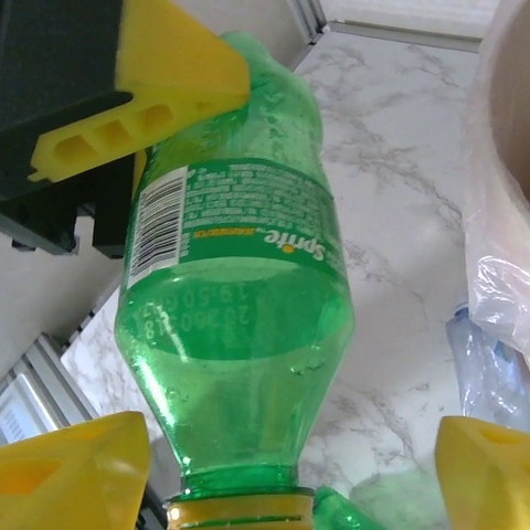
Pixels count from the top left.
**Question:** To have my jaws aim straight at the green bottle at pixel (230, 276), which way in my camera view: up or down?
A) up B) down
**Answer:** A) up

